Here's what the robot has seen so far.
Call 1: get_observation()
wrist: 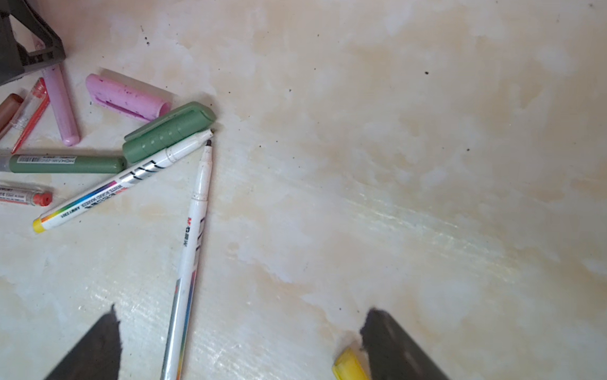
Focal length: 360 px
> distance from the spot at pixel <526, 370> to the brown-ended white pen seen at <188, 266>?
About 16.8 centimeters, straight-line.
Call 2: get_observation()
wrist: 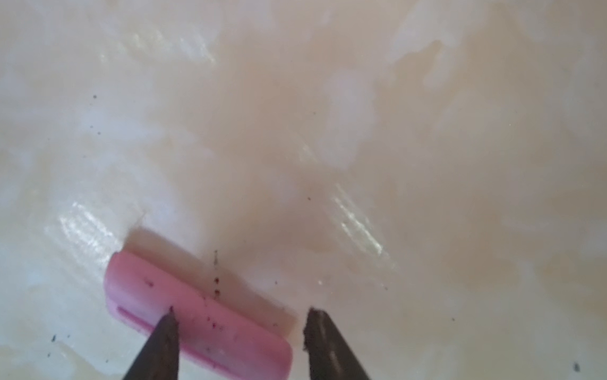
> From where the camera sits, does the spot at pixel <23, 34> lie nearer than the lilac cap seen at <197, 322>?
yes
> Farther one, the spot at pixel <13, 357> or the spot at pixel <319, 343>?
Probably the spot at pixel <13, 357>.
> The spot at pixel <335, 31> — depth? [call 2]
About 9.3 centimeters.
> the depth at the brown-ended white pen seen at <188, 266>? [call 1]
Its depth is about 20.1 centimeters.
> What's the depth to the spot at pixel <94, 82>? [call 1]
Close to 19.8 centimeters.
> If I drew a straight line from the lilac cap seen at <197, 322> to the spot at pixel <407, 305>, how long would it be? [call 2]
approx 6.3 centimeters
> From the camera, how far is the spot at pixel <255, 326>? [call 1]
Close to 20.8 centimeters.
